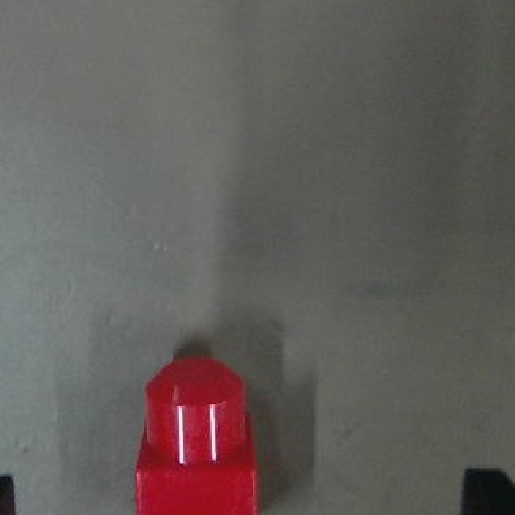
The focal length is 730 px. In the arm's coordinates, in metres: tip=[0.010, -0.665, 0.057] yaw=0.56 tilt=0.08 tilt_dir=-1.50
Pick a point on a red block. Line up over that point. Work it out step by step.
Red block: at (196, 477)
Going straight down, the gripper lands at: (230, 426)
Offset right in the picture ≈ -0.009 m
Offset up in the picture ≈ -0.011 m
Picture right, in the arm's axes = (cos(yaw), sin(yaw)) = (cos(0.56), sin(0.56)) = (0.847, 0.531)
Picture up, in the arm's axes = (-sin(yaw), cos(yaw)) = (-0.531, 0.847)
Move = offset right · picture right + offset up · picture up = -0.009 · (0.847, 0.531) + (-0.011) · (-0.531, 0.847) = (-0.002, -0.014) m
New position = tip + move = (0.010, -0.665) + (-0.002, -0.014) = (0.008, -0.679) m
Distance to move = √((-0.002)² + (-0.014)²) = 0.014 m
Lined up already (within 0.02 m)? 0.014 < 0.02, so yes
